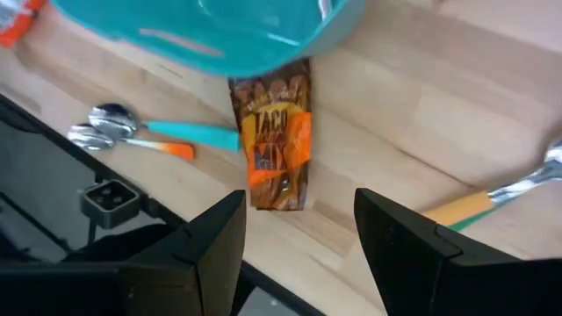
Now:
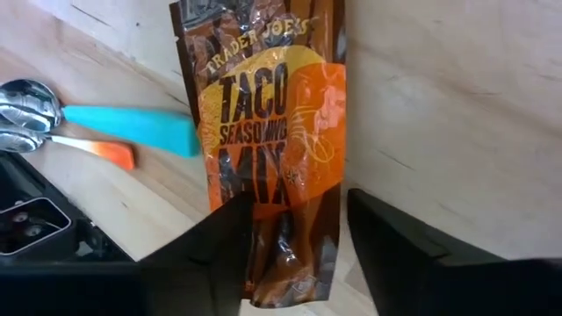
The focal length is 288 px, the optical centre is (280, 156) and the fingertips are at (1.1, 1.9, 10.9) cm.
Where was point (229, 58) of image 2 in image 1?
[259, 103]
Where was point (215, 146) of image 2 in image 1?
[252, 144]
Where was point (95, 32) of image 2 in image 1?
[173, 81]
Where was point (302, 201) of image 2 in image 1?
[293, 167]
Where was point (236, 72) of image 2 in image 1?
[262, 110]
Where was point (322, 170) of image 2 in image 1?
[301, 154]
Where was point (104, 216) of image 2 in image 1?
[161, 190]
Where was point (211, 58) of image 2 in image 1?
[249, 102]
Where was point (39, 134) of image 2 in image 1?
[115, 139]
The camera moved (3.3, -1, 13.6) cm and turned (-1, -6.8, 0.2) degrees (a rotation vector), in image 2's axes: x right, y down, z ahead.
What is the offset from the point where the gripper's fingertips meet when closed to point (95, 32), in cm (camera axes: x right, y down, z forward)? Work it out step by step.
In image 1: (173, 81)
Lens distortion: small
Corrected for the turn = (173, 81) rotated by (1, 6.8, -0.2) degrees = (210, 79)
Parallax in x = 210 - 95 = 115 px
Pixels from centre = 210 - 280 = -70 px
Depth = (focal length × move right - pixels from centre × move ahead) / parallax = (288 × 3.3 - (-70) × 13.6) / 115 = (950.4 - (-952)) / 115 = 1902.4 / 115 = 16.5 cm
Right of the camera ≈ -10.8 cm
Down from the camera ≈ -7.2 cm
From the fingertips = (right, down, depth) - fingertips = (-10.8, -7.2, 16.5) - (1.1, 1.9, 10.9) = (-11.9, -9.1, 5.6) cm
Between the fingers? no
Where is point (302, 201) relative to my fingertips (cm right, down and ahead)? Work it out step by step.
In image 1: (293, 167)
Lens distortion: small
Corrected for the turn = (293, 167) rotated by (1, 6.8, -0.2) degrees = (328, 162)
Parallax in y = 162 - 201 = -39 px
Pixels from centre = 162 - 156 = 6 px
Depth = (focal length × move down - pixels from centre × move ahead) / parallax = (288 × (-1) - 6 × 13.6) / (-39) = (-288 - 81.6) / (-39) = -369.6 / (-39) = 9.5 cm
Right of the camera = (x - centre x) × depth / focal length = (302 - 280) × 9.5 / 288 = 0.7 cm
Down from the camera = (y - centre y) × depth / focal length = (201 - 156) × 9.5 / 288 = 1.5 cm
From the fingertips = (right, down, depth) - fingertips = (0.7, 1.5, 9.5) - (1.1, 1.9, 10.9) = (-0.4, -0.4, -1.4) cm
Between the fingers? yes
